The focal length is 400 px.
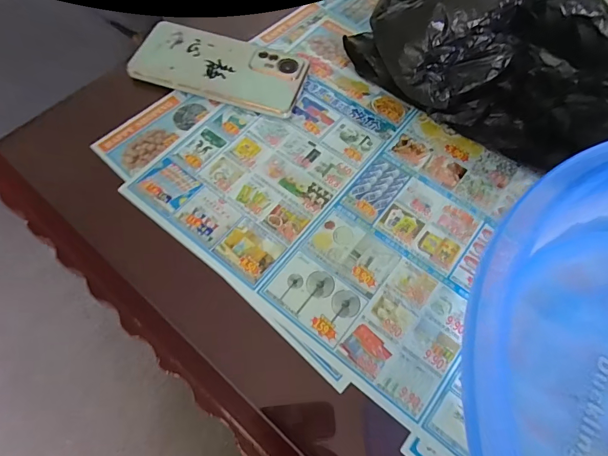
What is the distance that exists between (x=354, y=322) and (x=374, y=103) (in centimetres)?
21.7

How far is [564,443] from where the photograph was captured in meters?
0.247

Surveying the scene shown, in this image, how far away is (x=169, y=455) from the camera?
0.874 metres

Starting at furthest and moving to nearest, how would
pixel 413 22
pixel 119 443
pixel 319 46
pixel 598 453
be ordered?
pixel 119 443, pixel 319 46, pixel 413 22, pixel 598 453

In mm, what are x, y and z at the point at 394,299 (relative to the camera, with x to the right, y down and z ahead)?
(68, 54, 303)

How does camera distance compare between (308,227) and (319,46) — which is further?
(319,46)

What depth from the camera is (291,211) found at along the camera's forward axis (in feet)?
1.088

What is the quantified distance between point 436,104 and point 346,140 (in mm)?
82

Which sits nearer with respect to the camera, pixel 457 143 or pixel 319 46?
pixel 457 143

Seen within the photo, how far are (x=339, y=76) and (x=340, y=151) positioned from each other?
0.314 feet

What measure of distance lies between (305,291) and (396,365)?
82 mm

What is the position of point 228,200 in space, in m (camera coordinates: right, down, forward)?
(-0.065, -0.023, 0.333)

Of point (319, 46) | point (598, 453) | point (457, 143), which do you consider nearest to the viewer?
point (598, 453)

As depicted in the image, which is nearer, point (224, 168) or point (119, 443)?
point (224, 168)

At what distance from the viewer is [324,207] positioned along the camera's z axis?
33.5 centimetres

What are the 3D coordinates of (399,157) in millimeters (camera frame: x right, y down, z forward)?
(86, -63, 362)

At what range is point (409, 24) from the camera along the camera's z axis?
0.329 metres

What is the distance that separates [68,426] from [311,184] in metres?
0.915

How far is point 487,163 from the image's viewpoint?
1.199 ft

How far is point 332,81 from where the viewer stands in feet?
1.320

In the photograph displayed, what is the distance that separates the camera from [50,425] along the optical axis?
896 mm

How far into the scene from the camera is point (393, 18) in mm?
336

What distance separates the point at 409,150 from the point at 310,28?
0.607 ft
